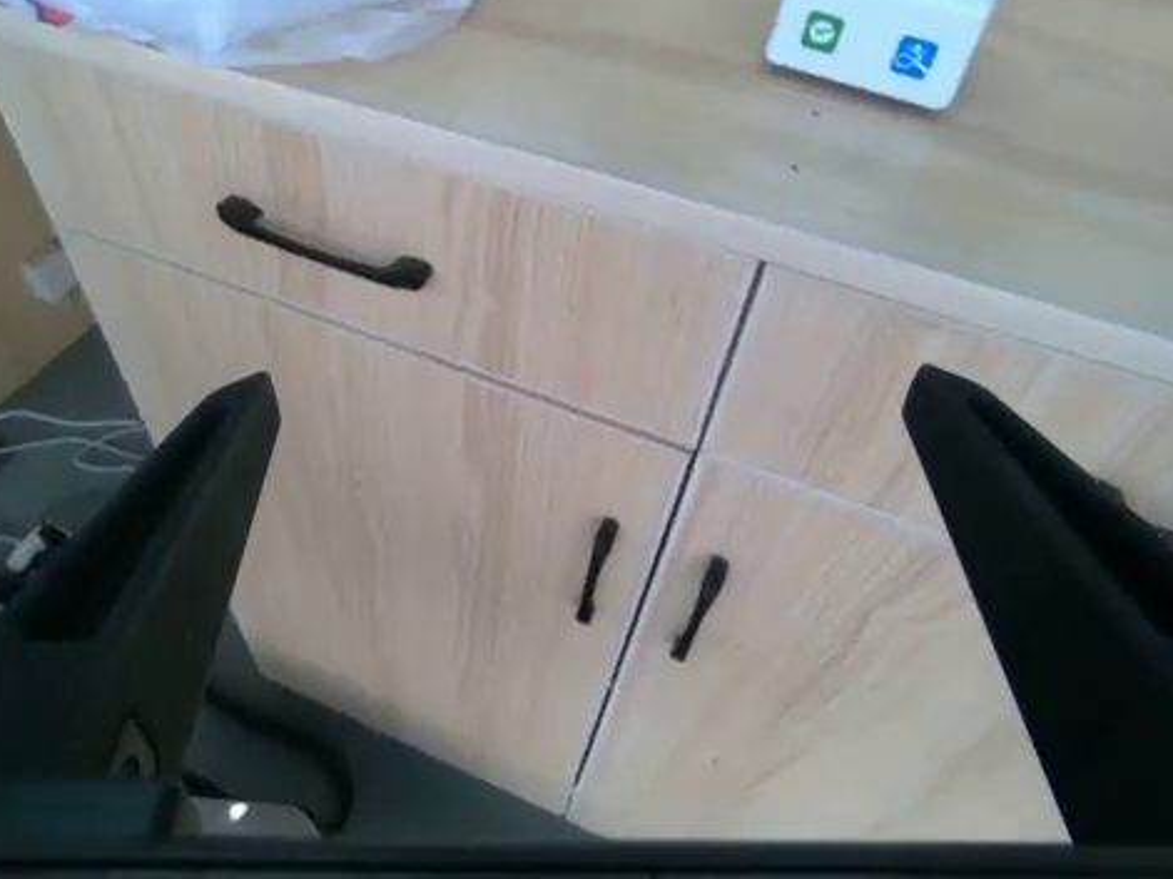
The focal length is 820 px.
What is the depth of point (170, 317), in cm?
54.6
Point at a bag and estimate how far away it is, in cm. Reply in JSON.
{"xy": [232, 23], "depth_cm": 32.2}
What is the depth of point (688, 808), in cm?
87.3
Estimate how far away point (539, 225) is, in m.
0.372
